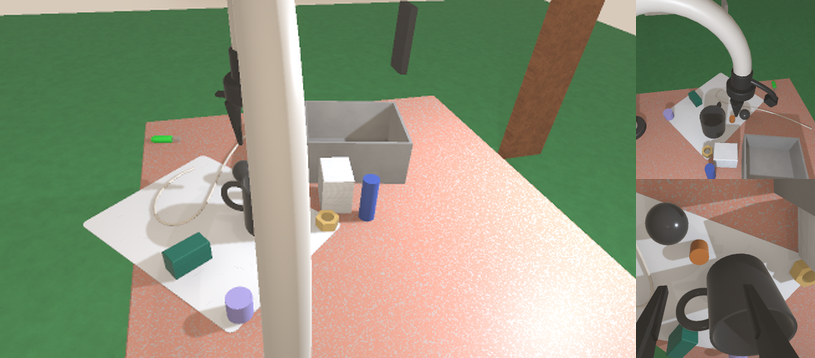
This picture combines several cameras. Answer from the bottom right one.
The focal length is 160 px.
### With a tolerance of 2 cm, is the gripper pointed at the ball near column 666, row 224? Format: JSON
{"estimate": false}

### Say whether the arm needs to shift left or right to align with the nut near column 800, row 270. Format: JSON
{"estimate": "right"}

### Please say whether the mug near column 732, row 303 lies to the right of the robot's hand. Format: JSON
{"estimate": true}

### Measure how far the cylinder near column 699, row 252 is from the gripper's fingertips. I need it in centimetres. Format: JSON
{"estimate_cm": 7}

